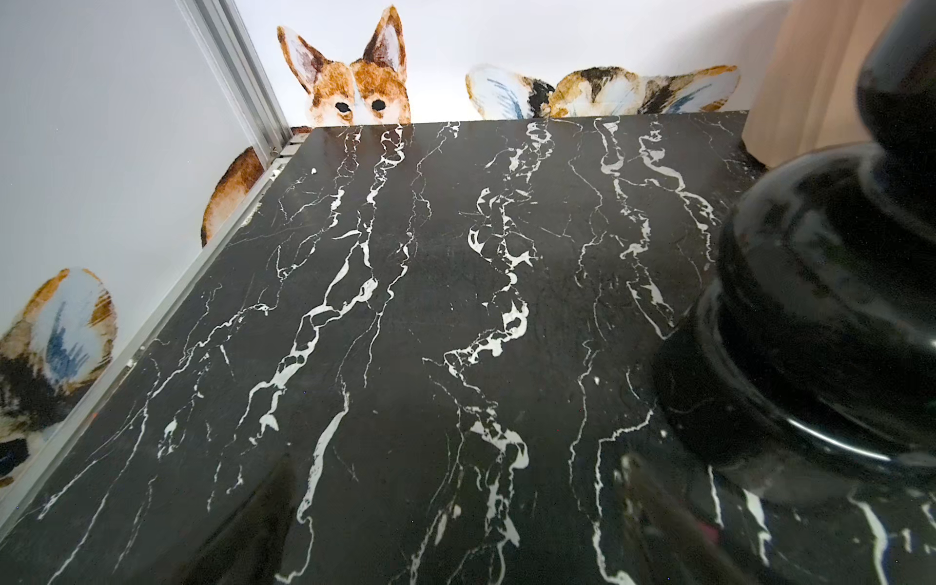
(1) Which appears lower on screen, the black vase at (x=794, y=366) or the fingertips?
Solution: The fingertips.
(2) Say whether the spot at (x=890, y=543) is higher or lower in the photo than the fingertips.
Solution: Lower.
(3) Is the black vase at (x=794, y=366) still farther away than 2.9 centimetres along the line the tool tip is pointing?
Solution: No.
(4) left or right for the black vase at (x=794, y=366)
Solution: right
